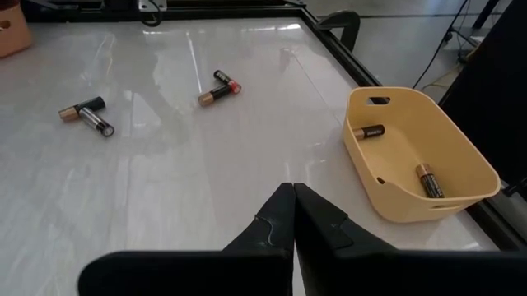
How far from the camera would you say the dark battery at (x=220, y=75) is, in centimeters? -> Roughly 38.8cm.
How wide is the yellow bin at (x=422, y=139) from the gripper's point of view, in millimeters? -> Roughly 114mm.
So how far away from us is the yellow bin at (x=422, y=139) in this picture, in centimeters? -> Roughly 31.7cm.
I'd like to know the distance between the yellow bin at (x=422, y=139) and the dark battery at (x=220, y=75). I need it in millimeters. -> Roughly 279mm.
